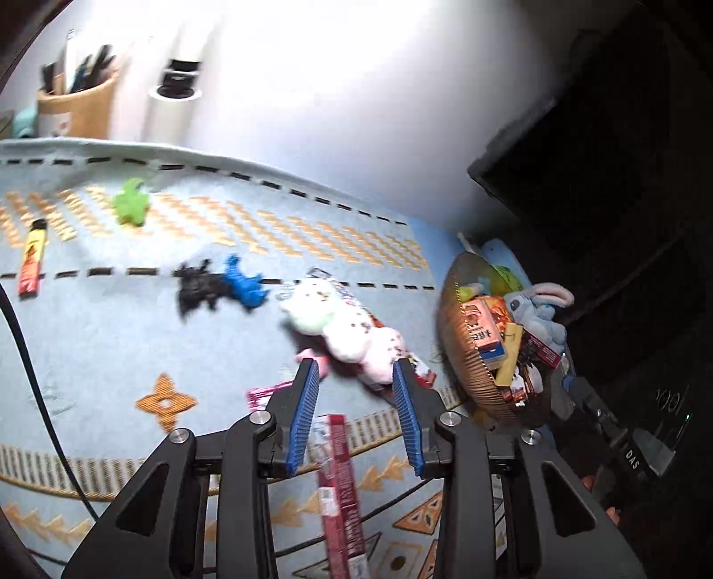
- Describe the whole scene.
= A two-fingered black gripper with blue pads reaches over a table covered by a light blue patterned cloth. Small colorful toys, a plush made of round pastel balls and some slim packages lie on the cloth. A basket full of packets and soft toys sits on the right, and a cup of pens stands at the back left.
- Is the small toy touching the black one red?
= No, it's blue.
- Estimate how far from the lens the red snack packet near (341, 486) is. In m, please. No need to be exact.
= 0.18
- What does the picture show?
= A gripper over a cloth-covered table scattered with small toys and packages, with a filled basket to the right.
